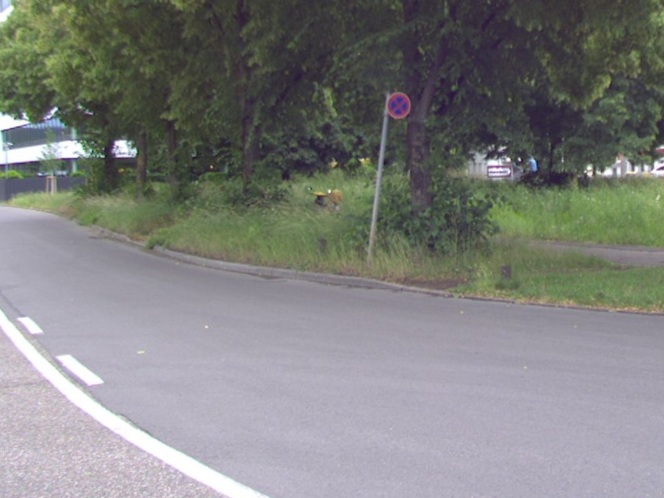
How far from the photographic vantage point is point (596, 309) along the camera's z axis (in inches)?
387

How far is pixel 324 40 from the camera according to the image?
17353 mm

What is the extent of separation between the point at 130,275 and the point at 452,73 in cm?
798

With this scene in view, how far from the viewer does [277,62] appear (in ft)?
58.6

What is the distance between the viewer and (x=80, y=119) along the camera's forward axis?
42515mm

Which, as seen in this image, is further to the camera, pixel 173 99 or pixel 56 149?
pixel 56 149

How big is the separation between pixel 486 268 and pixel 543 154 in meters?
16.0

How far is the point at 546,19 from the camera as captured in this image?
12.6m

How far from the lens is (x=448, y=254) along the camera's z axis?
13375mm

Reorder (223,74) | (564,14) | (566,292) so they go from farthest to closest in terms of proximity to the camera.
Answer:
(223,74) → (564,14) → (566,292)

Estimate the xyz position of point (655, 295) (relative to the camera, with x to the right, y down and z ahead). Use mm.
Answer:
(4253, 614, 10088)

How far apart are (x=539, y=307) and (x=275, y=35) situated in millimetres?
9465

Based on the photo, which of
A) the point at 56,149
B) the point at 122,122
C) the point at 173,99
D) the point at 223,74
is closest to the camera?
the point at 223,74

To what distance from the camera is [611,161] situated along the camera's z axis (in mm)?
25638

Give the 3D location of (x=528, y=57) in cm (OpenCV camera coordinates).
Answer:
(369, -348, 1437)

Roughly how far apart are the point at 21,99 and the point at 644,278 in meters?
33.9

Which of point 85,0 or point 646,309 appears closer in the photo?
point 646,309

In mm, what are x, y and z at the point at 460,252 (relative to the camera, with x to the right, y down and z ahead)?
(2278, 64, 13942)

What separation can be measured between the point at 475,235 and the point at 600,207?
8.82m

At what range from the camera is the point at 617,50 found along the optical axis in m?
15.7

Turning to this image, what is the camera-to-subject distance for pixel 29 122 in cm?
4394

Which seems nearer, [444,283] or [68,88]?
[444,283]

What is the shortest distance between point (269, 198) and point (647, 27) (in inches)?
432
